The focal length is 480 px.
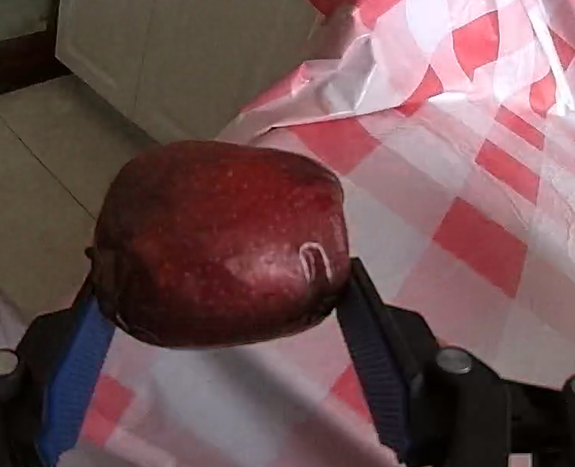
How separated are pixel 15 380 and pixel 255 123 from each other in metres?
0.212

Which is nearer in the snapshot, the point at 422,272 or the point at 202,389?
the point at 202,389

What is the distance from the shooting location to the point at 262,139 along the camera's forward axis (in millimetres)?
248

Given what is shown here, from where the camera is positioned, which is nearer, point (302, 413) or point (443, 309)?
point (302, 413)

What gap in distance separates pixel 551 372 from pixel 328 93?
0.655 ft

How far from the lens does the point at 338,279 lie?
0.371 feet

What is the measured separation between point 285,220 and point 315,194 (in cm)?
1.2

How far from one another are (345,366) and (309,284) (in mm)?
75

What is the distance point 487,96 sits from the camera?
431 mm

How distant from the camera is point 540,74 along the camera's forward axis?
17.76 inches

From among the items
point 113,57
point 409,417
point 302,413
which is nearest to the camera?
point 409,417

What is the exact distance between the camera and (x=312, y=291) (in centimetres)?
10.9

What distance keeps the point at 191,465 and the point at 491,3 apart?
40.4cm

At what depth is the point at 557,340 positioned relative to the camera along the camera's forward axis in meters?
0.219

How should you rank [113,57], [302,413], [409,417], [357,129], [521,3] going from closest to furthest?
[409,417], [302,413], [357,129], [521,3], [113,57]

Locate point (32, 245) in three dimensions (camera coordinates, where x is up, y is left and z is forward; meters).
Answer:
(-0.043, 0.548, 0.931)

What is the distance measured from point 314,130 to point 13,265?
0.856 meters

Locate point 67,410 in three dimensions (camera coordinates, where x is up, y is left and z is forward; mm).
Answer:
(-35, 40, 79)

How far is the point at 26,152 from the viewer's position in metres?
1.102

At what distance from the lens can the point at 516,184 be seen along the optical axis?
1.059 feet

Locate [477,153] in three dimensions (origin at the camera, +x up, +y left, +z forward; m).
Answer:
(0.055, -0.144, 0.335)

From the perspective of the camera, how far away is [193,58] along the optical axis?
0.952 metres

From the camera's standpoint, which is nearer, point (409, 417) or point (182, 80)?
point (409, 417)
